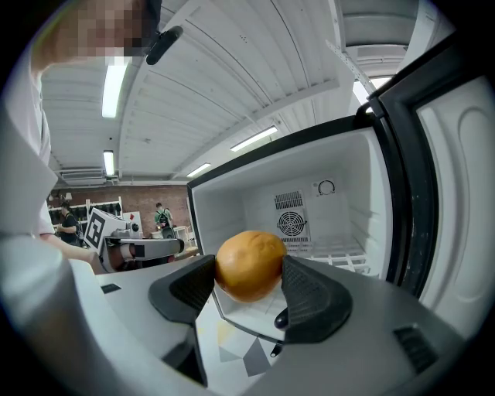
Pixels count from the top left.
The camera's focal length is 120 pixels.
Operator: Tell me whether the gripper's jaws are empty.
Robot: No, the jaws are holding something.
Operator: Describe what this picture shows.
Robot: A gripper with dark fingers holds an orange fruit in front of an open white-lined compartment with a fan vent, in a workshop-like room with people in it.
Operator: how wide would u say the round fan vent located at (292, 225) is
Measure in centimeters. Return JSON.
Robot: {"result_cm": 8.3}
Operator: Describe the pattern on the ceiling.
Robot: The ceiling has long parallel lines running along its pale panels.
